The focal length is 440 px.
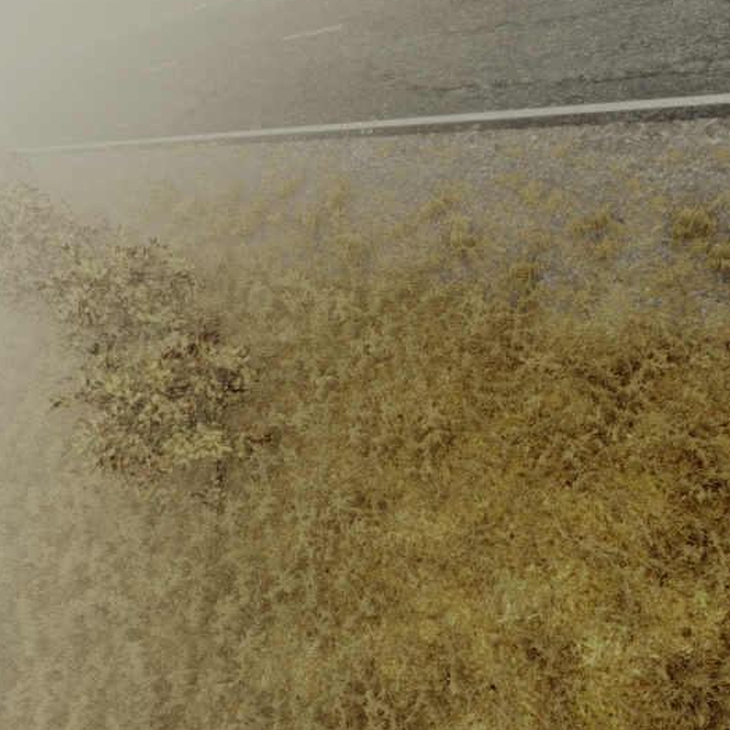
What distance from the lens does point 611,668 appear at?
4873 mm

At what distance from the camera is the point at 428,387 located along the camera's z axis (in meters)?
7.05

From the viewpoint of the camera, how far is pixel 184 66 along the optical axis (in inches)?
602

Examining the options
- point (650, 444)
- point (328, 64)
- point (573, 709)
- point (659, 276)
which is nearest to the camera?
point (573, 709)

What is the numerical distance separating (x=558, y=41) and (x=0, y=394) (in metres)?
15.1

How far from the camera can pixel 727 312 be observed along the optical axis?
5702 millimetres

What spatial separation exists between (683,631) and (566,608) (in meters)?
1.09

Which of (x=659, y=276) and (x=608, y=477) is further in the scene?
(x=659, y=276)

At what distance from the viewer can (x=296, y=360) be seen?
811 cm

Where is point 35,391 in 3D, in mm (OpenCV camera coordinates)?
(-8222, 652, 10824)

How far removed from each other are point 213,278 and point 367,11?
843 cm

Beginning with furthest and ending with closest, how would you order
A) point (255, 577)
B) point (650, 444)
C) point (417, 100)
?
point (417, 100)
point (255, 577)
point (650, 444)

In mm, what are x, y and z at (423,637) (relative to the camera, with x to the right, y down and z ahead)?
(722, 3409, 5665)

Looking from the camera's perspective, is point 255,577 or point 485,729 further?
point 255,577

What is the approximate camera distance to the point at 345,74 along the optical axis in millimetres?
10947

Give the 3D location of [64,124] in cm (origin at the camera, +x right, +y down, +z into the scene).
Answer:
(-1263, -1011, 1809)

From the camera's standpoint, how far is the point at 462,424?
6.59m

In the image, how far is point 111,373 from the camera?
252 inches

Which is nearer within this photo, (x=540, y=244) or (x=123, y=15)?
(x=540, y=244)

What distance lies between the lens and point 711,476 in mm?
5022

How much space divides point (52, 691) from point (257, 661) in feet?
13.6

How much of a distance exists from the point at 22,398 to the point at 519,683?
12814 mm

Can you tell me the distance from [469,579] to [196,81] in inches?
645
